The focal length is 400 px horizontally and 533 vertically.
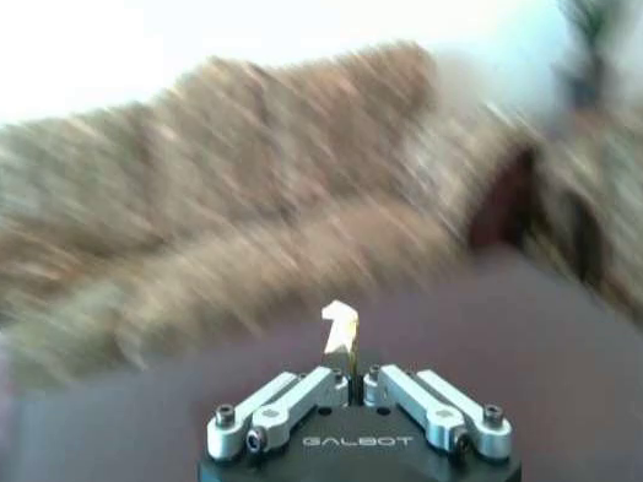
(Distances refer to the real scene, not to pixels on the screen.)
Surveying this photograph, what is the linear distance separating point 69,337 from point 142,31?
68.2 centimetres

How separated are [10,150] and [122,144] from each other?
0.250 metres

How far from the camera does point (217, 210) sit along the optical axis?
3.394ft

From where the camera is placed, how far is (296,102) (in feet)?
3.507

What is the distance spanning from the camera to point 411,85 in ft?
3.828

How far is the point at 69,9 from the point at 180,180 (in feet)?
1.520

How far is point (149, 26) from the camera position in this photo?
1099 mm

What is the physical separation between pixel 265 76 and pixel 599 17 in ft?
3.394

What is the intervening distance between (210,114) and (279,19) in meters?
0.334

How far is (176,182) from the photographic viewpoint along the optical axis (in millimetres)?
1030

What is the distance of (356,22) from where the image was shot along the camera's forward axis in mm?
1215

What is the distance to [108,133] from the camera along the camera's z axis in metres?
1.003

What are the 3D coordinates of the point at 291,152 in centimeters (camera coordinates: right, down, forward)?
(-8.2, -18.0, 107.1)

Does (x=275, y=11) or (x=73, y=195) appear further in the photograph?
(x=275, y=11)

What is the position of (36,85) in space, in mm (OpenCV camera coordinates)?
(-773, -317, 1070)

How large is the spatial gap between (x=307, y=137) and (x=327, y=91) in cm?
11.3

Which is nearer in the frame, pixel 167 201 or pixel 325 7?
pixel 167 201

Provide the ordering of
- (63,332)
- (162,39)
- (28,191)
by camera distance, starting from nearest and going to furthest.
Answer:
(63,332), (28,191), (162,39)

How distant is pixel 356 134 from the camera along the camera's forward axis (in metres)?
1.121

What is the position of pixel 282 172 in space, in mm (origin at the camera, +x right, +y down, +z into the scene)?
(-105, -141, 1075)

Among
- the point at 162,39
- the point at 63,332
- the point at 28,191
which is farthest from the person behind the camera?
the point at 162,39

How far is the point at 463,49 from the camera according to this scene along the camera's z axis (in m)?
1.335
